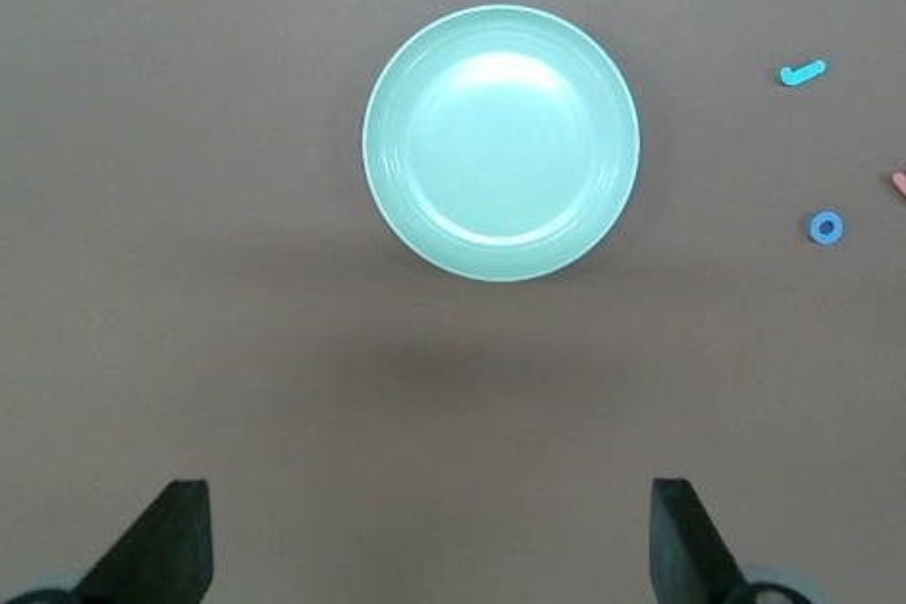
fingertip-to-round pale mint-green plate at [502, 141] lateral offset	26 millimeters right
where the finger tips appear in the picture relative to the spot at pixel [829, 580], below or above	above
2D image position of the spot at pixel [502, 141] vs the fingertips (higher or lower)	higher
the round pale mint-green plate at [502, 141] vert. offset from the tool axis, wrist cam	80 millimeters up
